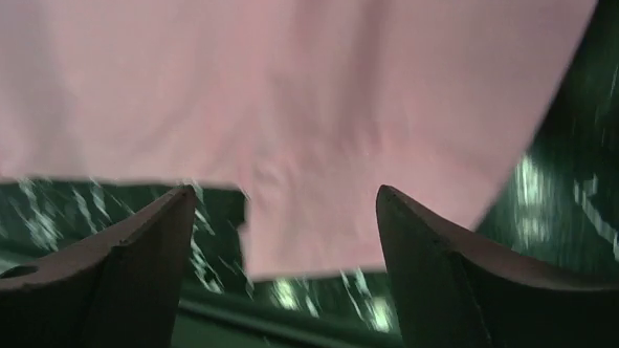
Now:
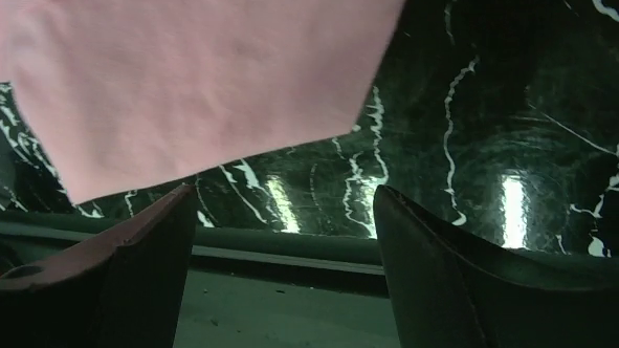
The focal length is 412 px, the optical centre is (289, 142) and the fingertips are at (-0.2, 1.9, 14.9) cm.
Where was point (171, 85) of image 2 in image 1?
[339, 218]
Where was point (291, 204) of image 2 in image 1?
[389, 311]
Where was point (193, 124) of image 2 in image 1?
[342, 241]
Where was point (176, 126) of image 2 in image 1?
[332, 241]
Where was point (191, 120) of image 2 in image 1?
[341, 239]
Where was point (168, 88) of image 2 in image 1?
[336, 220]
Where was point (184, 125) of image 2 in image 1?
[337, 241]
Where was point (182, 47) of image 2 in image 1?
[353, 199]
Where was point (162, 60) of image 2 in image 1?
[340, 204]
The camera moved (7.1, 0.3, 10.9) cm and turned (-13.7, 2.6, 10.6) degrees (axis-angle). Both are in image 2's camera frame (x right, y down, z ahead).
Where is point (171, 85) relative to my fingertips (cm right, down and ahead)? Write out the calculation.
Match in image 1: (339, 218)
Lens distortion: small
With the camera's turn undone = (339, 218) rotated by (13.7, -2.6, -10.6) degrees = (323, 110)
Parallax in x = 323 - 171 = 152 px
Pixels from centre = 323 - 289 = 34 px
Depth = (focal length · move right - pixels from centre · move ahead) / parallax = (412 · 7.1 - 34 · 10.9) / 152 = (2925.2 - 370.6) / 152 = 2554.6 / 152 = 16.8 cm
Right of the camera = (x - centre x) · depth / focal length = (171 - 289) · 16.8 / 412 = -4.8 cm
Down from the camera = (y - centre y) · depth / focal length = (85 - 142) · 16.8 / 412 = -2.3 cm
From the fingertips = (right, down, depth) - fingertips = (-4.8, -2.3, 16.8) - (-0.2, 1.9, 14.9) = (-4.6, -4.2, 1.9) cm
Is that point where the fingertips would close? no
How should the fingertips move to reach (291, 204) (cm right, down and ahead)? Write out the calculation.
Match in image 1: (389, 311)
Lens distortion: small
With the camera's turn undone = (389, 311) rotated by (13.7, -2.6, -10.6) degrees = (383, 186)
Parallax in x = 383 - 291 = 92 px
Pixels from centre = 383 - 289 = 94 px
Depth = (focal length · move right - pixels from centre · move ahead) / parallax = (412 · 7.1 - 94 · 10.9) / 92 = (2925.2 - 1024.6) / 92 = 1900.6 / 92 = 20.7 cm
Right of the camera = (x - centre x) · depth / focal length = (291 - 289) · 20.7 / 412 = 0.1 cm
Down from the camera = (y - centre y) · depth / focal length = (204 - 142) · 20.7 / 412 = 3.1 cm
From the fingertips = (right, down, depth) - fingertips = (0.1, 3.1, 20.7) - (-0.2, 1.9, 14.9) = (0.3, 1.2, 5.8) cm
Is that point where the fingertips would close? no
